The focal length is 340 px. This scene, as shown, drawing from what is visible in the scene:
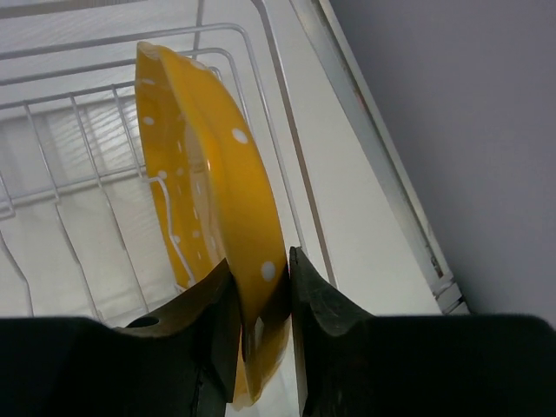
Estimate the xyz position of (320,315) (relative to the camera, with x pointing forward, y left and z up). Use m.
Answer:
(0.075, -0.009, -0.023)

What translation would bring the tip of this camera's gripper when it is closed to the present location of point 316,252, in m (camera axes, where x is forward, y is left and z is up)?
(0.189, -0.041, -0.021)

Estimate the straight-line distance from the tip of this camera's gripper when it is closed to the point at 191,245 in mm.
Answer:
100

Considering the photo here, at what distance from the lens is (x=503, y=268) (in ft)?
1.19

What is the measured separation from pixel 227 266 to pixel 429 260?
13.89 inches

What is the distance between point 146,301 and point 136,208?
0.258ft

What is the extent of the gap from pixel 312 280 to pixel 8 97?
0.28 m

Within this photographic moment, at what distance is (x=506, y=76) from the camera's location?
0.828 ft

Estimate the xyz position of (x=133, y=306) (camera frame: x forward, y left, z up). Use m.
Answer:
(0.286, 0.123, -0.080)

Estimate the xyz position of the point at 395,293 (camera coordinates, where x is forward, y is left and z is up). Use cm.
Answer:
(36.9, -12.5, -8.9)

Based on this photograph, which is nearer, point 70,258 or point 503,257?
point 70,258

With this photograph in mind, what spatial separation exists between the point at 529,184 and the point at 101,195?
0.35m

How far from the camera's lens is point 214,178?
111 mm

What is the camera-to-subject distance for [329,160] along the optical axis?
339 mm

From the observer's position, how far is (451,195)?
0.37 meters

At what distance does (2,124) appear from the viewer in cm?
25.3

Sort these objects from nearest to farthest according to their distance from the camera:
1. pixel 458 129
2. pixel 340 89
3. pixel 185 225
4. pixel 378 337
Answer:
pixel 378 337 → pixel 185 225 → pixel 458 129 → pixel 340 89

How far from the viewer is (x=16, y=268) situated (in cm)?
25.8

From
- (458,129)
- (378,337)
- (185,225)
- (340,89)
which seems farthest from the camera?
(340,89)

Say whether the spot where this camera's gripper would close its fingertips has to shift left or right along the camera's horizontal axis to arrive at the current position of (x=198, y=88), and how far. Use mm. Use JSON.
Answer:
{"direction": "left", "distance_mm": 25}

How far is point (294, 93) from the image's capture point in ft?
1.07

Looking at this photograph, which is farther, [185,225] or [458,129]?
[458,129]

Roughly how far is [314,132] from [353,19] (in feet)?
0.41

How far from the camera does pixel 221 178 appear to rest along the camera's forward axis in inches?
4.38

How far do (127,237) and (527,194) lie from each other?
13.41 inches

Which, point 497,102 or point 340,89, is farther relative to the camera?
point 340,89

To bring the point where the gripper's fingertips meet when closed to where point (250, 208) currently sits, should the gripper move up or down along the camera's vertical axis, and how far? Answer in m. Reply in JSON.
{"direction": "up", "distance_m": 0.020}
